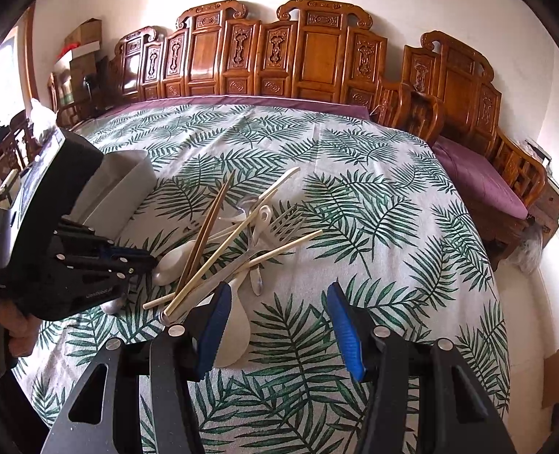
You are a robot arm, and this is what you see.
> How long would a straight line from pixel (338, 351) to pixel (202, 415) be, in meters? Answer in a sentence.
Measured point to point, pixel (338, 351) and pixel (202, 415) are 0.122 meters apart.
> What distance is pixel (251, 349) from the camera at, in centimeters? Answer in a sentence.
The distance between the lens and pixel (251, 349) is 16.0 centimeters.
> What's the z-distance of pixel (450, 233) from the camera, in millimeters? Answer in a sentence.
Pixel (450, 233) has a depth from the camera of 262 millimeters.
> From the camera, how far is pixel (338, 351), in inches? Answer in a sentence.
The distance between the lens and pixel (338, 351) is 6.3 inches.
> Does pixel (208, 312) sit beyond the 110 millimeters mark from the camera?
No.
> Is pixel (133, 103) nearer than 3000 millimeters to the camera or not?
Yes.
